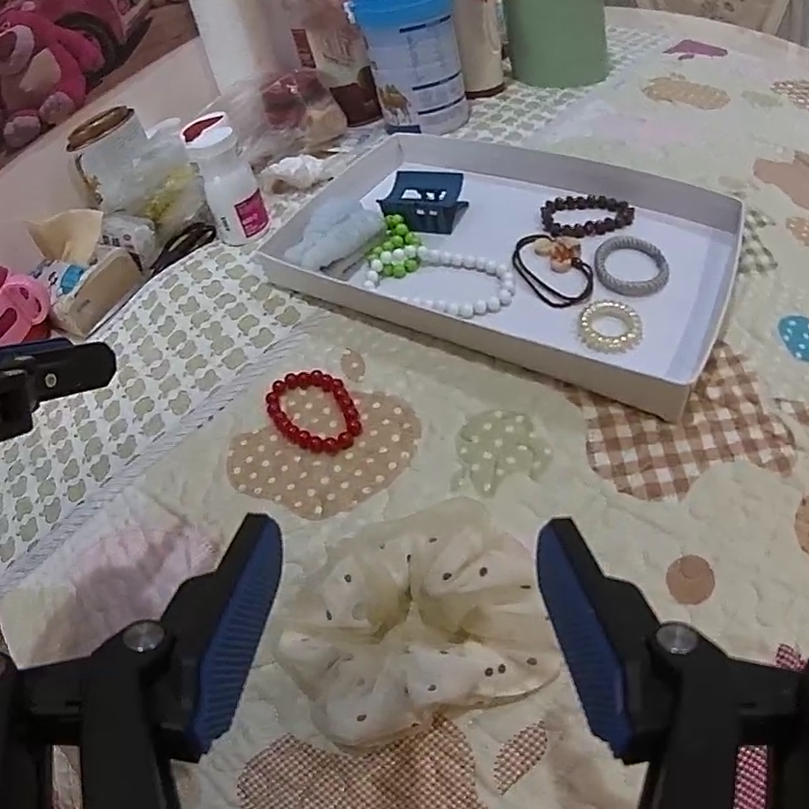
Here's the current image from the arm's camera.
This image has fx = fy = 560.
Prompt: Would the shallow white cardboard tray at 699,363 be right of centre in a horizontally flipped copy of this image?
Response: no

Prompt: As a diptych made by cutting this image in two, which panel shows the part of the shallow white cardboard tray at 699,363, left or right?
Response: right

